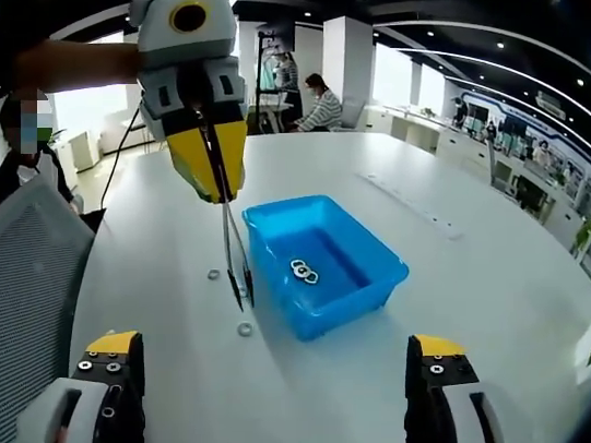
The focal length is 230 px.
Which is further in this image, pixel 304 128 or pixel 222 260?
pixel 304 128

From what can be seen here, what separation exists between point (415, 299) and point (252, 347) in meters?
0.190

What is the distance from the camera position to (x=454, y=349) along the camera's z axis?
0.075 metres

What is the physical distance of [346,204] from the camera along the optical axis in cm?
41.5

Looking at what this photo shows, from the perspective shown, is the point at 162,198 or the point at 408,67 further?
the point at 408,67

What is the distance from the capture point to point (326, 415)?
0.429ft

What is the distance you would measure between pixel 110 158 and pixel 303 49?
13.277 ft

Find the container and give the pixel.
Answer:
(364,284)

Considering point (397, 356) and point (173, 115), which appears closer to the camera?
point (173, 115)

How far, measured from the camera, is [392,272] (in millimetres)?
220

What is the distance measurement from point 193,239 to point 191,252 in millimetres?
28

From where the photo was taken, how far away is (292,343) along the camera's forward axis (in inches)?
7.39

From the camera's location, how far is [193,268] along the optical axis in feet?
0.834

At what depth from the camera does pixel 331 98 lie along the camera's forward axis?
196.1 centimetres

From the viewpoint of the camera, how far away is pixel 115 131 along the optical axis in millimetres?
3041

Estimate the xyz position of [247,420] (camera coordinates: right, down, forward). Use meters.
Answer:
(-0.033, 0.149, 0.122)

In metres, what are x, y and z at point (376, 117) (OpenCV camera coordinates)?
(1.201, -1.533, 3.005)

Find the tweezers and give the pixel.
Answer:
(236, 287)

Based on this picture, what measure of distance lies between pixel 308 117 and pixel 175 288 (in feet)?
7.257
